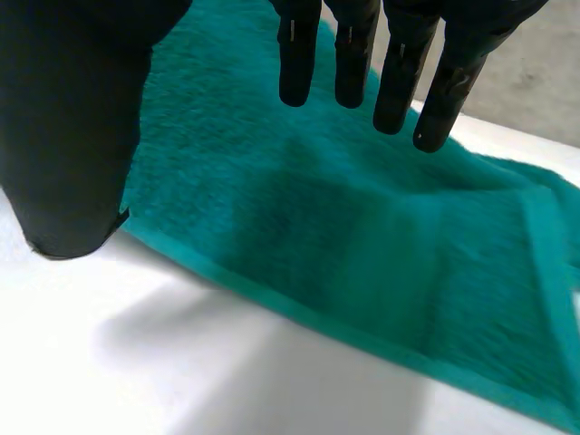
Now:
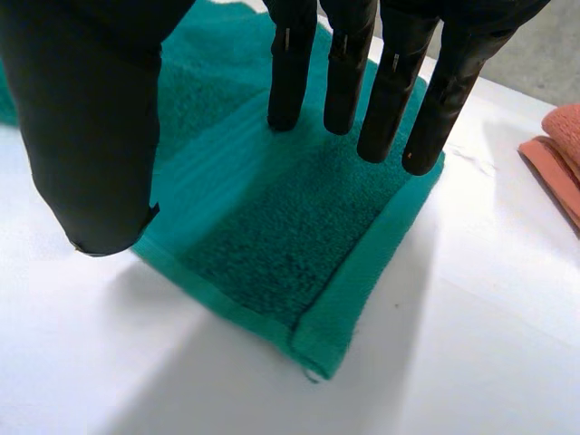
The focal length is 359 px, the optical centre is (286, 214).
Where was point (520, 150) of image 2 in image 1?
out of view
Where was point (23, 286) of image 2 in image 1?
out of view
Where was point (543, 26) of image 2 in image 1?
out of view
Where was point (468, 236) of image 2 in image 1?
out of view
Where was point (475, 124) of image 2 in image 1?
out of view
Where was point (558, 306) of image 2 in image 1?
out of view
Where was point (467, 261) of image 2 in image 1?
out of view
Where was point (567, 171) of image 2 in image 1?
out of view
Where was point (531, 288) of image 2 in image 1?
out of view
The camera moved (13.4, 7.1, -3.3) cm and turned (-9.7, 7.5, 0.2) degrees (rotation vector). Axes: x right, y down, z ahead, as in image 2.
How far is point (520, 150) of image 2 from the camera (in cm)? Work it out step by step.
Match in image 1: out of view, so can't triangulate
Depth ≈ 31.7 cm
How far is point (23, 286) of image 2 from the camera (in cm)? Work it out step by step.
Match in image 1: out of view, so can't triangulate
Depth ≈ 11.4 cm
